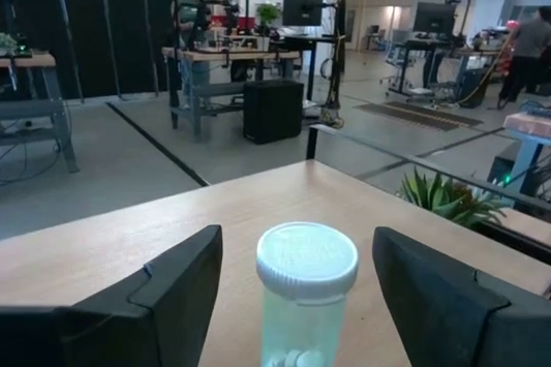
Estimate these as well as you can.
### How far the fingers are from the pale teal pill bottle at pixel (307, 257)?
2.4 centimeters

